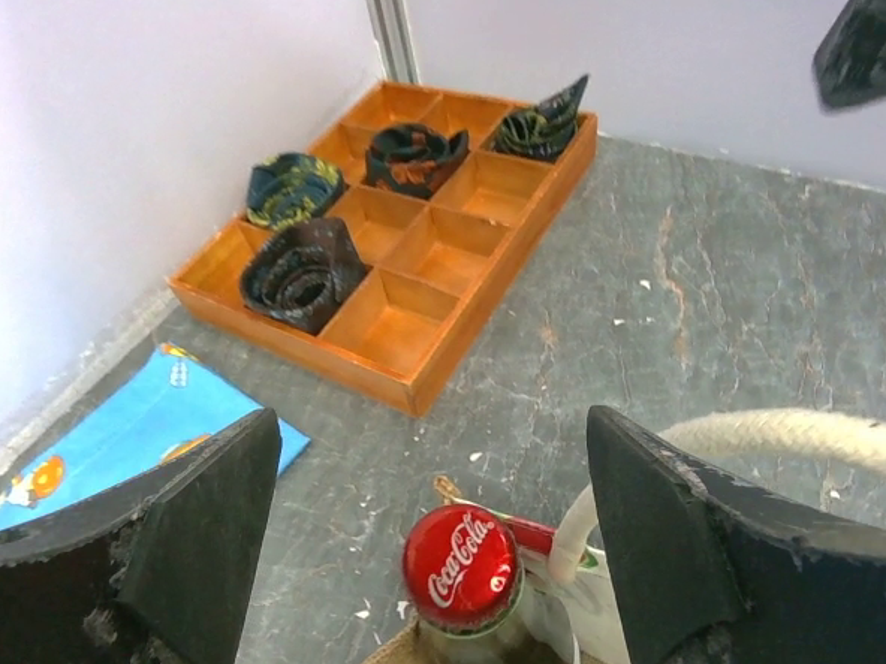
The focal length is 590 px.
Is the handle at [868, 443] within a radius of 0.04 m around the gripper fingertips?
no
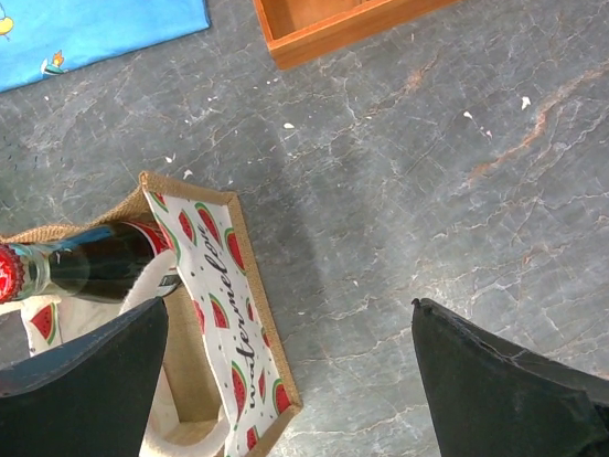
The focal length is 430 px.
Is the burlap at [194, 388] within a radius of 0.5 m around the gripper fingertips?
yes
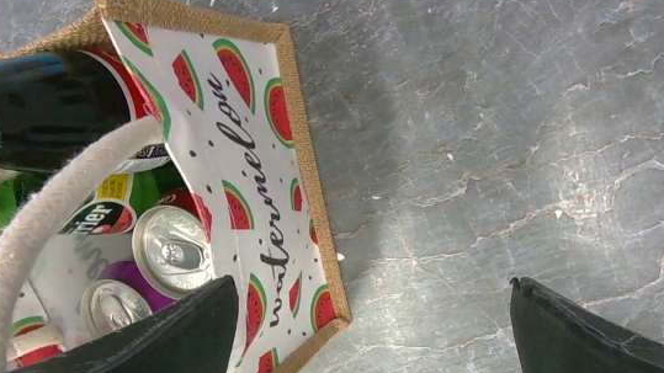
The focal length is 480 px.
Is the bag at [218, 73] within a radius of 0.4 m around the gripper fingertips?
yes
